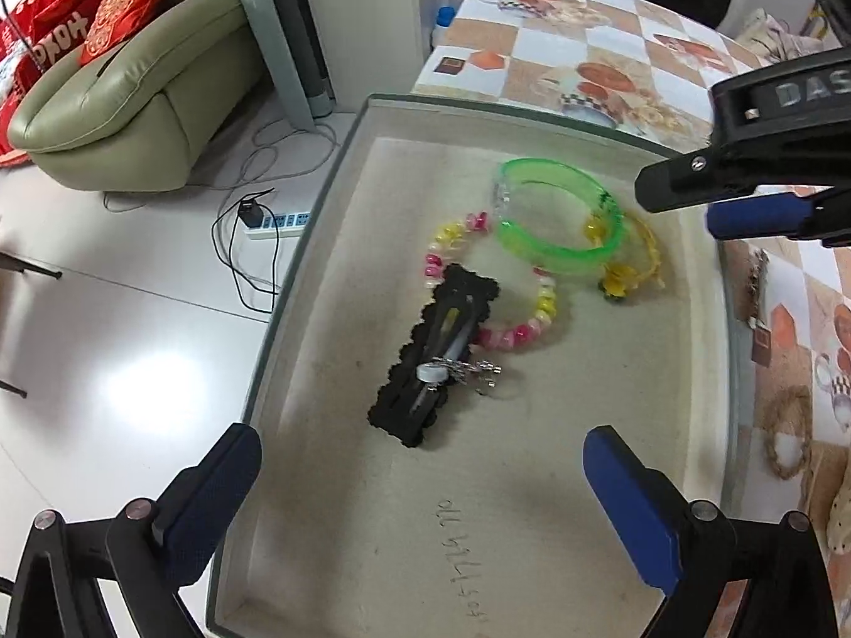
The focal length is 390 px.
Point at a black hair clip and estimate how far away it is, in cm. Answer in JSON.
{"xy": [435, 355], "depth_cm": 16.7}
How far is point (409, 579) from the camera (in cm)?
14.1
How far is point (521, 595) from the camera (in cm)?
13.6
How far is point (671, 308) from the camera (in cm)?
18.2
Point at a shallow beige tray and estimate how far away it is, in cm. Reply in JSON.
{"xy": [345, 573], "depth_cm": 14.3}
